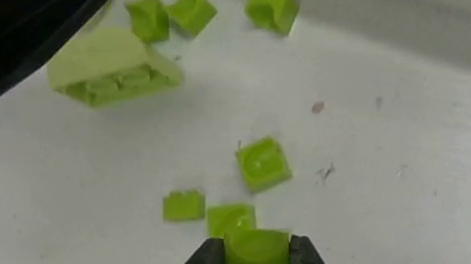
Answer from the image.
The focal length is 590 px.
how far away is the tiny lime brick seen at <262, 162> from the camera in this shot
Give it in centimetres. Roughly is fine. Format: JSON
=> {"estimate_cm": 23}
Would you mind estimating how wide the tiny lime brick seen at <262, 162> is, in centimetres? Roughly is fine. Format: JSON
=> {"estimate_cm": 2}
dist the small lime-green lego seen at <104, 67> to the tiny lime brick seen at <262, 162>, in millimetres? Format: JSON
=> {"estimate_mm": 75}
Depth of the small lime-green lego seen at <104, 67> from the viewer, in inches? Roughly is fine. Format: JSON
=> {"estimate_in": 9}
